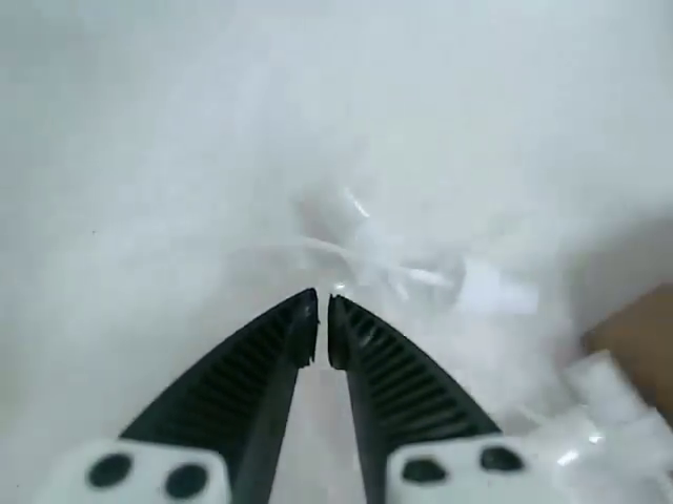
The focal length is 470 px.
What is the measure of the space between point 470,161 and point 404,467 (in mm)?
200

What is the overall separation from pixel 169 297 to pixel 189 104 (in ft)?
0.34

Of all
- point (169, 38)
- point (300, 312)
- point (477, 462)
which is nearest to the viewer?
point (477, 462)

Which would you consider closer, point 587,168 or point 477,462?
point 477,462

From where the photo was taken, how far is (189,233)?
19.8 centimetres

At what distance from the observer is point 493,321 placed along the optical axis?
0.20m

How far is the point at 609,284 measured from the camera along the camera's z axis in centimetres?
22.3

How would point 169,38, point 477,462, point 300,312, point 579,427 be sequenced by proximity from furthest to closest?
point 169,38 > point 579,427 > point 300,312 > point 477,462

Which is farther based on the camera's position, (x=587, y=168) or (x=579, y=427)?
(x=587, y=168)

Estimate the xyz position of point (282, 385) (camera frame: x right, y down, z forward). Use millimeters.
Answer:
(-14, 31, 111)

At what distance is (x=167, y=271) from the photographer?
187mm

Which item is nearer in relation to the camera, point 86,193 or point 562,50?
point 86,193

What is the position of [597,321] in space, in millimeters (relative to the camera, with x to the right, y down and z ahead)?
(113, 31, 212)

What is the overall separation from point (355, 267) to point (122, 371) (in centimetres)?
9.8

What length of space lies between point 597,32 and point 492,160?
16.5 centimetres

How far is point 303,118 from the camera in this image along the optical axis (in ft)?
0.79

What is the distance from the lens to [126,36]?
0.25 m

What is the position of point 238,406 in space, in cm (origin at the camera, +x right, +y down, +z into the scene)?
(-2.1, 3.0, 9.2)

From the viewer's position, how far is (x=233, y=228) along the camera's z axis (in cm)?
20.2

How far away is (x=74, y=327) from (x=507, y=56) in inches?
11.05

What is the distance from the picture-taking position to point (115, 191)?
0.663 feet

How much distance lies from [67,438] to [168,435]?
0.316 ft

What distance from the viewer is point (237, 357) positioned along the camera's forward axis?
0.11m
